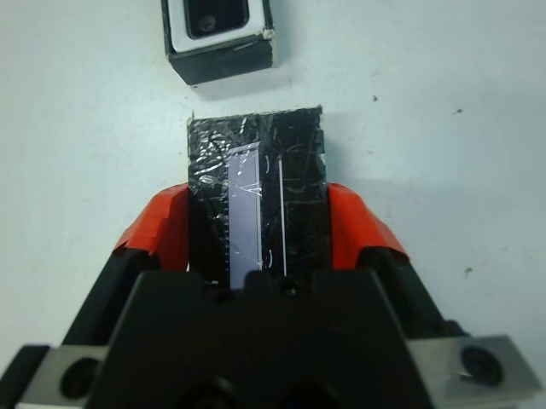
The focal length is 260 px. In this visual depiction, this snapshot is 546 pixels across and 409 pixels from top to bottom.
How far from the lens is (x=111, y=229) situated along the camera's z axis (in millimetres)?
146

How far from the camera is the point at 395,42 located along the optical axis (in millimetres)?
119

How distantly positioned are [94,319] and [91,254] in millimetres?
105

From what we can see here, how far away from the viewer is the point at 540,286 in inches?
4.05

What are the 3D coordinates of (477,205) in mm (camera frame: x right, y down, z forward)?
(95, -4, 109)

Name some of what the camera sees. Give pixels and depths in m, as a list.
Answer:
- lid (256, 163): 0.106 m

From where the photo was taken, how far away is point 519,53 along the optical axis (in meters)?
0.108

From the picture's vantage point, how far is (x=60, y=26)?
158 millimetres

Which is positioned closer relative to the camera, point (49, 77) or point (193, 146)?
point (193, 146)

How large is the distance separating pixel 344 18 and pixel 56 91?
0.561ft

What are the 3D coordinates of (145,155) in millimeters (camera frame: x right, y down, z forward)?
(-62, -33, 143)

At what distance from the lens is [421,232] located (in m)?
0.113

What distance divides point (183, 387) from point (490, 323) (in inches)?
5.12

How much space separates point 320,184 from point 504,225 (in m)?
0.082

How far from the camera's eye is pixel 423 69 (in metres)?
0.116

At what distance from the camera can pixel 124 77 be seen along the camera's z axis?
0.484 feet
